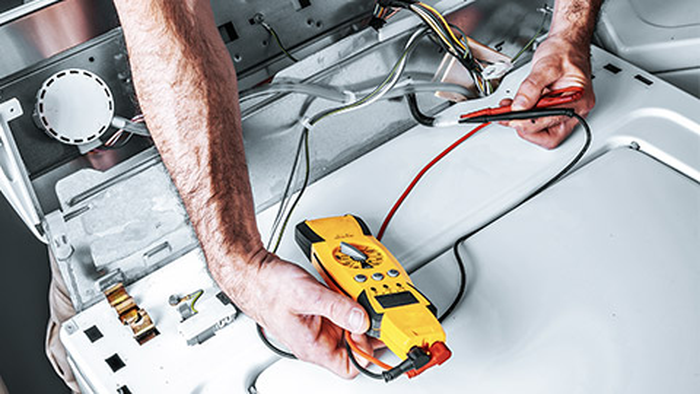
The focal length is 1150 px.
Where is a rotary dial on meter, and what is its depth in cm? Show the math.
Position in the image: (358, 256)
Opposite edges: (333, 253), (382, 259)
Size in the image = √((382 - 333)² + (259 - 253)²) = 49 px
True size ≈ 5.6 cm
Depth = focal length × true size / size in the image = 1150 × 5.6 / 49 = 131.4 cm
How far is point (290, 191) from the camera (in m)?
1.439
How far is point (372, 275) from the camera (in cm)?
125.2
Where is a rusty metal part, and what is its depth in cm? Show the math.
Position in the image: (131, 314)
Opposite edges: (110, 288), (150, 339)
Size in the image = √((150 - 110)² + (339 - 288)²) = 65 px
True size ≈ 7.4 cm
Depth = focal length × true size / size in the image = 1150 × 7.4 / 65 = 130.9 cm
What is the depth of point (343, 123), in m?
1.478
